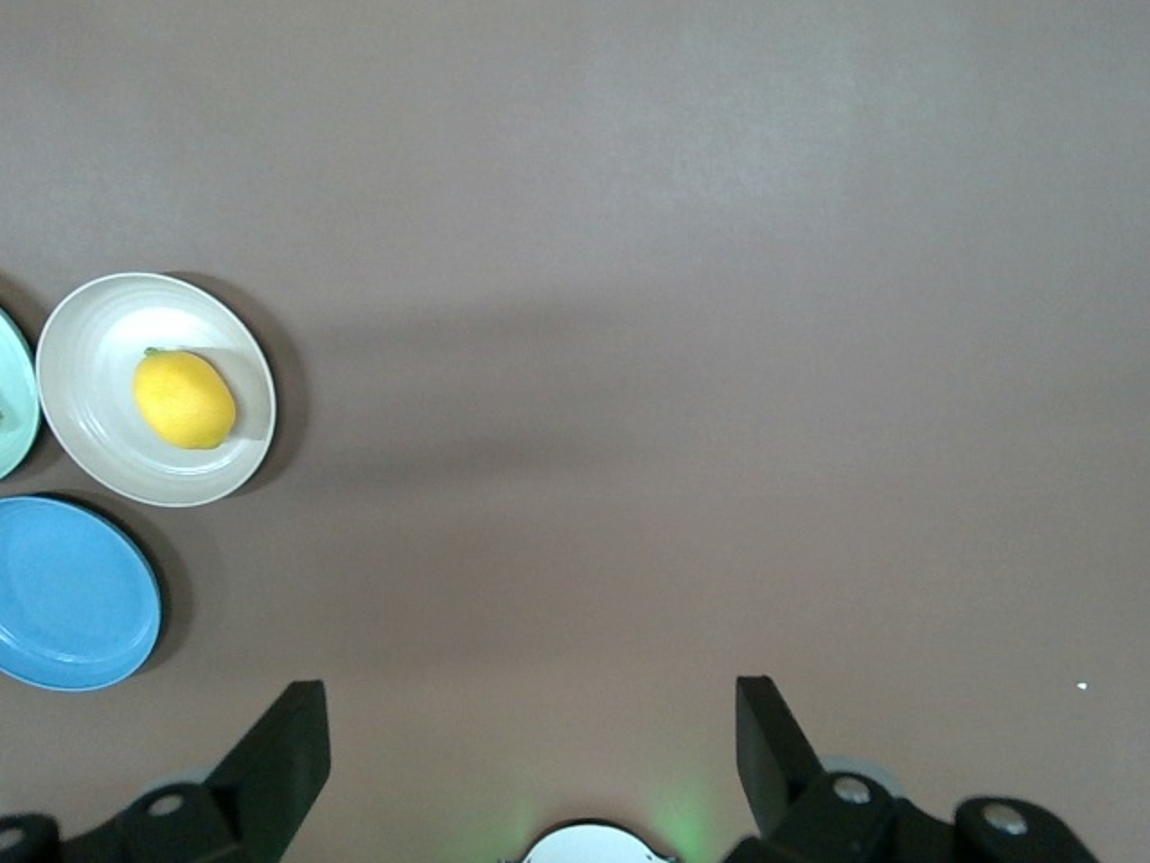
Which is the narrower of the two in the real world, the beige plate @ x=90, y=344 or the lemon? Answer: lemon
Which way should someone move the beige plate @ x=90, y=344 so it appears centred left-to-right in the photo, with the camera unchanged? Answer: right
